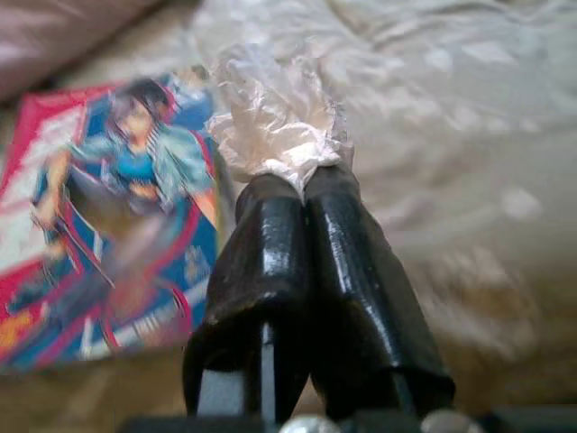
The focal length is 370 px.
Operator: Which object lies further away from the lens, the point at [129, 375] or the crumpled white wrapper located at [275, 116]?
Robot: point at [129, 375]
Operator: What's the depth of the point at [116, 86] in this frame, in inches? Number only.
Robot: 10.9
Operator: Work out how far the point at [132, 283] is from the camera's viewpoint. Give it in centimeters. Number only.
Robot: 19.7
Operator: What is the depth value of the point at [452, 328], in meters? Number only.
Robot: 0.212
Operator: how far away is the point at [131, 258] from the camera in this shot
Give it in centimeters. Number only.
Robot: 20.4
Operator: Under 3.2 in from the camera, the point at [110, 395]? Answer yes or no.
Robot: No.
